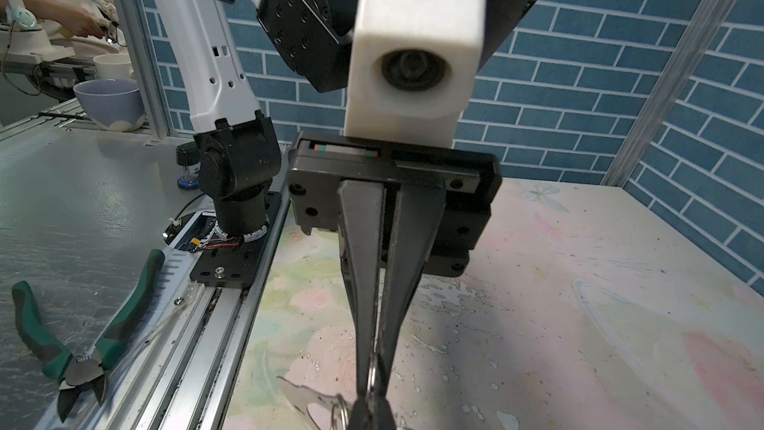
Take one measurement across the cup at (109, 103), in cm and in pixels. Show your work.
Real span ~ 11.1 cm
Opposite edges: (109, 79), (109, 130)
Span in pixels = 130 - 79 = 51 px
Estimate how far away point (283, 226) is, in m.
0.476
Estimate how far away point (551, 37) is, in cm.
59.8
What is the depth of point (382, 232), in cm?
12.5
